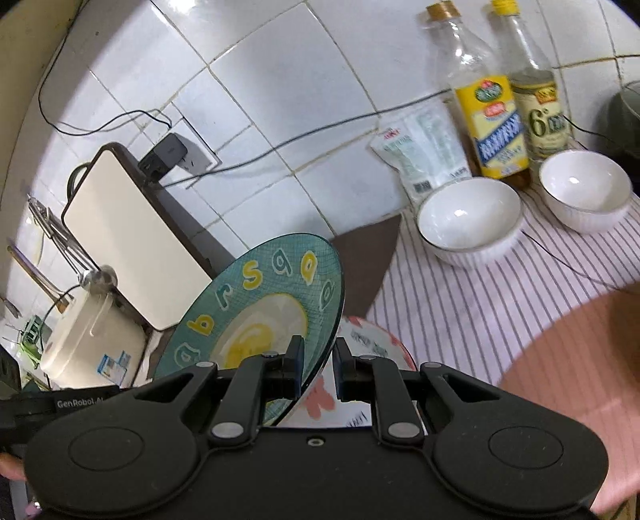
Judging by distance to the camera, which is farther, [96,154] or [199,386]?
[96,154]

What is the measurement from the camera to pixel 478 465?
4.2 cm

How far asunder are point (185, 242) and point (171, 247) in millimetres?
28

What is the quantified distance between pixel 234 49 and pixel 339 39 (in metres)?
0.134

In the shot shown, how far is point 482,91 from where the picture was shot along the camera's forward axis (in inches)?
9.66

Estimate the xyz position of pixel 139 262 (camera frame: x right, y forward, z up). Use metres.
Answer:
(-0.344, 0.500, 0.029)

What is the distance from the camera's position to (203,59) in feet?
0.958

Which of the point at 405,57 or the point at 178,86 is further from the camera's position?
the point at 178,86

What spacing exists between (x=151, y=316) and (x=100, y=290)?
0.453ft

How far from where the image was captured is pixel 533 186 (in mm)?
311

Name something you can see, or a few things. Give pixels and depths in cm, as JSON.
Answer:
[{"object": "white bag", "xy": [424, 156], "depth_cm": 34.4}]

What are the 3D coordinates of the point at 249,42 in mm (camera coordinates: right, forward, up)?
(-85, 279, 295)

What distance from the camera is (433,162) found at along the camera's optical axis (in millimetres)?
344

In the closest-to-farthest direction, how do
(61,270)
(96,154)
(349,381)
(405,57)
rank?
1. (349,381)
2. (405,57)
3. (96,154)
4. (61,270)

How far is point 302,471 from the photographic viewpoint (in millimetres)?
46

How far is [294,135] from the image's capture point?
0.376 m

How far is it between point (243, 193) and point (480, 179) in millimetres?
342

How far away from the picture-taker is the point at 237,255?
542 mm
